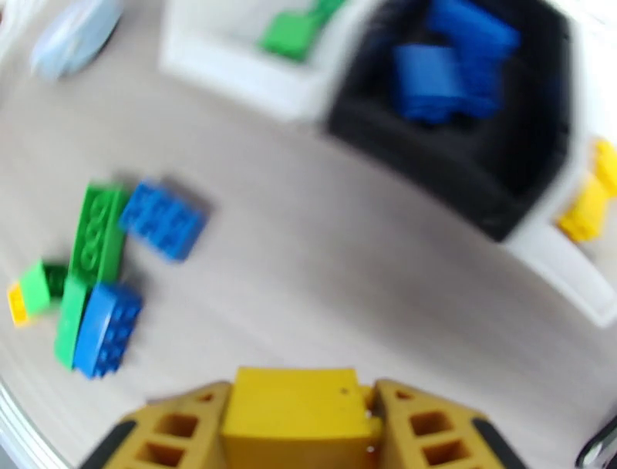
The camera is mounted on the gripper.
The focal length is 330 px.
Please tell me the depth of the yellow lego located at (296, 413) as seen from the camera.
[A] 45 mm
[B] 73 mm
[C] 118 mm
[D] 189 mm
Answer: [B] 73 mm
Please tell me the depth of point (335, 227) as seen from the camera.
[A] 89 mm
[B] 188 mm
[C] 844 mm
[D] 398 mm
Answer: [B] 188 mm
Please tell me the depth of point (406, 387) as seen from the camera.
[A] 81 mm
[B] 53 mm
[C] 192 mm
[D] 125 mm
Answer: [A] 81 mm
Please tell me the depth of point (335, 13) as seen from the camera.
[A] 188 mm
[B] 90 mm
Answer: [A] 188 mm
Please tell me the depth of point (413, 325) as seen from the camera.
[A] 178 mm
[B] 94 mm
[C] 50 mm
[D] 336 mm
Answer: [A] 178 mm
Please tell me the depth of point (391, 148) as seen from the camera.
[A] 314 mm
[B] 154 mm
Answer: [B] 154 mm
